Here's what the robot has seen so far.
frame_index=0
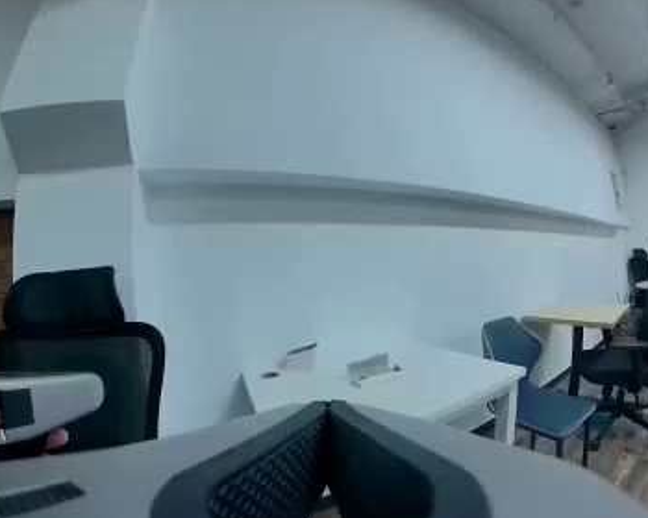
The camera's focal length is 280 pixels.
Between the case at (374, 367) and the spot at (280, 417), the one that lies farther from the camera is the case at (374, 367).
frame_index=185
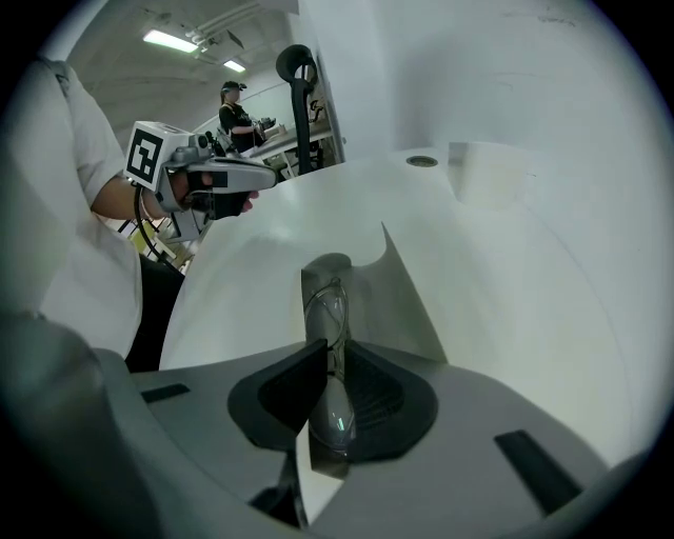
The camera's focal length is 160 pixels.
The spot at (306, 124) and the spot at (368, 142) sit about 26.0 cm from each other.
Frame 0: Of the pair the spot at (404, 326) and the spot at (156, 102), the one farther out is the spot at (404, 326).
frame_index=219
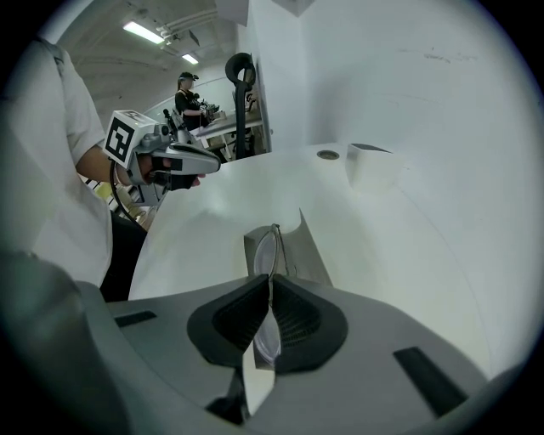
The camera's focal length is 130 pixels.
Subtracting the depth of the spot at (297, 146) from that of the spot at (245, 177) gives -36.5 cm.
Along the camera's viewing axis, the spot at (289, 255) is 17.7 cm out.
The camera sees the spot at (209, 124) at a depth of 134.8 cm.
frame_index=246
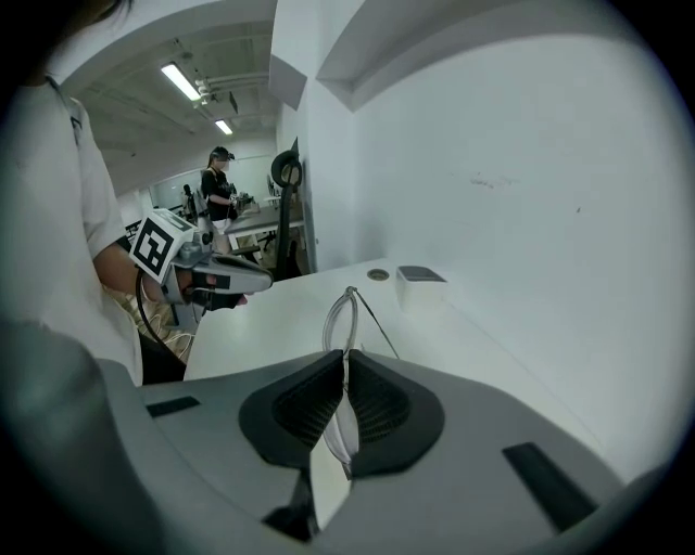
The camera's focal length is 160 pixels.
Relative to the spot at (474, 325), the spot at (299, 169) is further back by 37.6 cm.
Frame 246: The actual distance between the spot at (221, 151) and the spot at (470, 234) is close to 221.2 cm.
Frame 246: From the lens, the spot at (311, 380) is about 7.2 cm away.
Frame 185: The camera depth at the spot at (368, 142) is 54.8 cm.
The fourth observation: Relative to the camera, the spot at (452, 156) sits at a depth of 24.9 cm.
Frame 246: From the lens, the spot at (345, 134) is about 56.6 cm away.
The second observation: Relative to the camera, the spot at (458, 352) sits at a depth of 9.8 cm.
